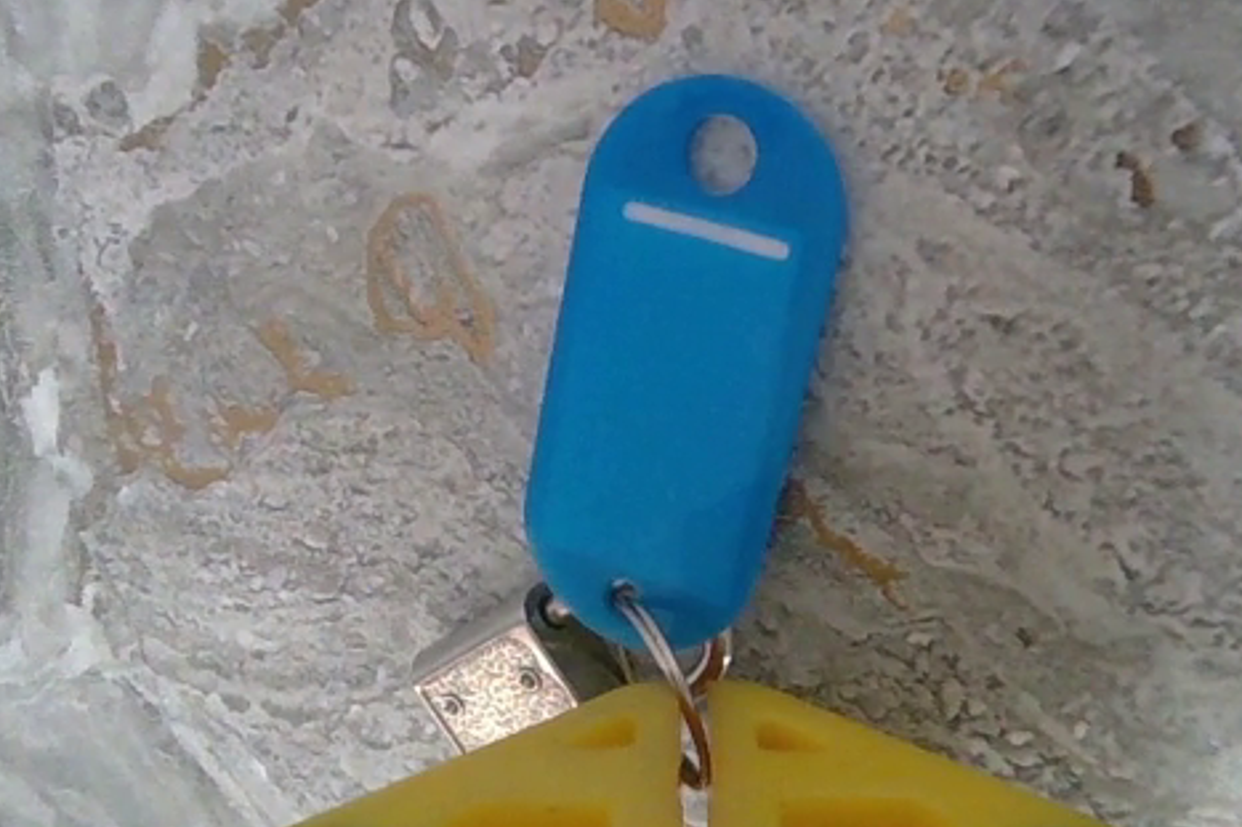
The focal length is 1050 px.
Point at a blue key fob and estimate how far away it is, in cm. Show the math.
Pixel: (698, 291)
Edge pixels: (627, 645), (740, 81)
Size in pixels = √((740 - 627)² + (645 - 81)²) = 575 px
Actual size ≈ 4.8 cm
Depth = focal length × actual size / size in pixels = 1050 × 4.8 / 575 = 8.8 cm
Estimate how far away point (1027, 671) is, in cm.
8.5
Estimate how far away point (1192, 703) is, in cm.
8.0
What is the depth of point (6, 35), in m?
0.11
